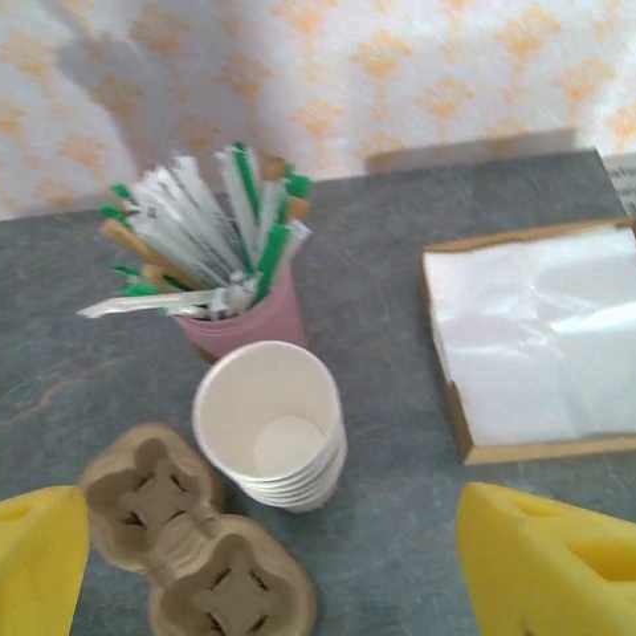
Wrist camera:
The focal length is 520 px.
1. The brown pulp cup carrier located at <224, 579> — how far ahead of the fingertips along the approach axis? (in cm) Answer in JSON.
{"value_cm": 20.9}
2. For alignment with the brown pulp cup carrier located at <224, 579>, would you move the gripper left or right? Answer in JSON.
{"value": "left"}
